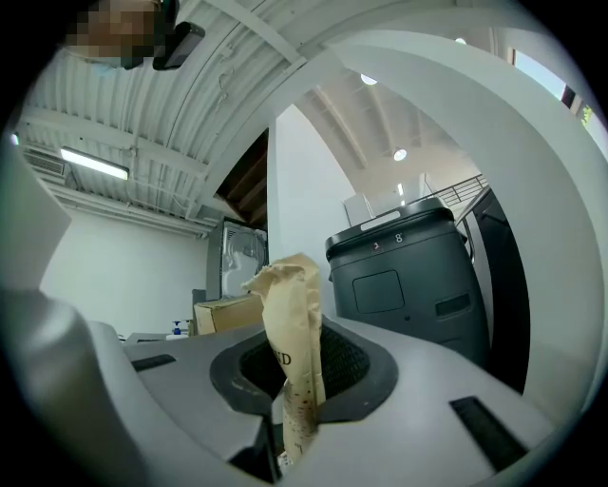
Pixel (408,291) appears at a camera distance of 37.2 cm.
From the viewpoint of this photo, the dark bin located at (408,276) is 38.2 cm away.
Seen from the camera, pixel (269,226) lies at a depth of 74.3 cm.
Pixel (222,147) appears at a camera distance of 129.1 cm.
Measured from the camera, the farther of the paper bag located at (293,333) and pixel (186,299) is pixel (186,299).
Relative to the camera, pixel (250,227) sits at a depth of 161.8 cm.
Pixel (309,185) is at a depth of 111.9 cm.
